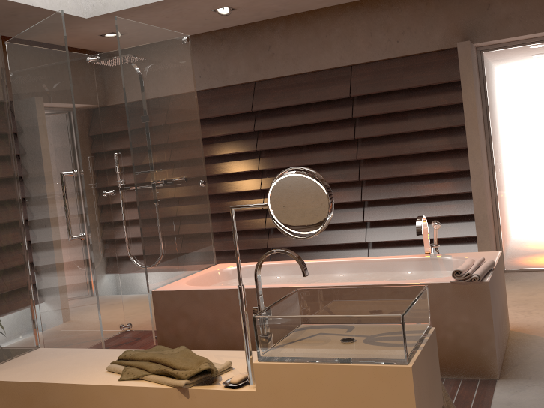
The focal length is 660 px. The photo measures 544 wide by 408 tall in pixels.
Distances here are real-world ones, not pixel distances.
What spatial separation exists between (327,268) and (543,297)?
66.3 inches

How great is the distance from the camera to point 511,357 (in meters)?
3.69

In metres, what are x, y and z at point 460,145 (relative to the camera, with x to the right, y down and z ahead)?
(1.60, -0.49, 5.65)

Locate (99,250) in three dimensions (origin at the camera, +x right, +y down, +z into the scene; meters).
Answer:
(-1.33, 0.35, 5.10)

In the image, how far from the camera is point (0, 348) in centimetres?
236

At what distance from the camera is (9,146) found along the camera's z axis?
2469mm

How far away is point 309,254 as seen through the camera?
20.8ft

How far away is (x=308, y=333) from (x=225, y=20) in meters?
4.61

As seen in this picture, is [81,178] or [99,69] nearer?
[81,178]

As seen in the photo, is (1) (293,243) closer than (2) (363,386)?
No

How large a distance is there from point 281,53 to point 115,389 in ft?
15.6

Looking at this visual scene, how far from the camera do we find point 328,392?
5.64 ft

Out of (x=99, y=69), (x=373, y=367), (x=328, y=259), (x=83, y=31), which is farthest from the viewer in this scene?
(x=83, y=31)

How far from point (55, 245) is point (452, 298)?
2408 millimetres

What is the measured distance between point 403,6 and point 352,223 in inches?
78.2

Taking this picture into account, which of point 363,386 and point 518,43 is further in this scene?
point 518,43

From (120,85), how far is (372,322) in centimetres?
393

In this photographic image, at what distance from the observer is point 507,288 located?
533 cm

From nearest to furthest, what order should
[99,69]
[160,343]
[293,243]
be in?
[160,343] → [99,69] → [293,243]

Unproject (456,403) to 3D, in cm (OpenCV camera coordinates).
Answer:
(86, 92, 313)

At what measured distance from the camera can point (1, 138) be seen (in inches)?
95.8

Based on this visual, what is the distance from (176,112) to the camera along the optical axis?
4.59 meters

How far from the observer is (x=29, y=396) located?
2123mm
